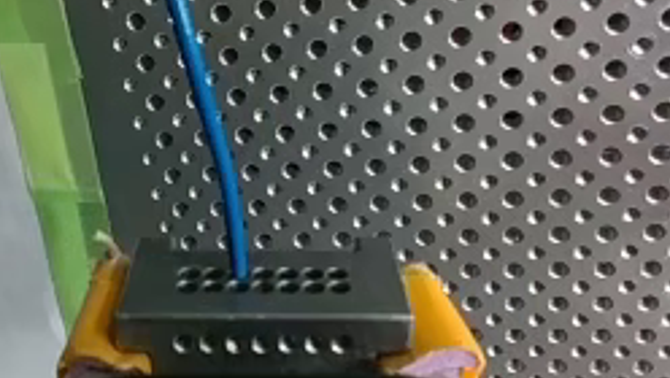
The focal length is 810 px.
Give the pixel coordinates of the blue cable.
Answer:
(198, 85)

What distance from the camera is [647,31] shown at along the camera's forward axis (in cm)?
33.9

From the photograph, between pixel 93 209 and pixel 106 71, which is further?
pixel 93 209

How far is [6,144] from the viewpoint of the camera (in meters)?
0.400

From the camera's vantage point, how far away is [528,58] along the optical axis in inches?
13.74

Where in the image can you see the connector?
(266, 301)

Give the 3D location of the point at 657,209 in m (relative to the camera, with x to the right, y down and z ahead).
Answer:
(0.142, 0.009, 0.379)

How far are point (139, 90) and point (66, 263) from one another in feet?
0.392

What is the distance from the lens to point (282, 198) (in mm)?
397

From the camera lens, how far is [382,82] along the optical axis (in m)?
0.361

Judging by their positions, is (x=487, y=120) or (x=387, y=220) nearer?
(x=487, y=120)

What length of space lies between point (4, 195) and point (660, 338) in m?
0.340

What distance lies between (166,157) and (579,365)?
0.234m

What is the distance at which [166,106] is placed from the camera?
378mm

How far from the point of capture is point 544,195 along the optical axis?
38.2cm

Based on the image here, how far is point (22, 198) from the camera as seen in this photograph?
1.368ft

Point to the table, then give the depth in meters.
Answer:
(552, 31), 0.343 meters

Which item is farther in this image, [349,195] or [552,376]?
[552,376]

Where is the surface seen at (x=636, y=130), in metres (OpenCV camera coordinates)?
(0.129, -0.025, 0.366)

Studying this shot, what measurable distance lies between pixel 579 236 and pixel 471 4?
0.124m
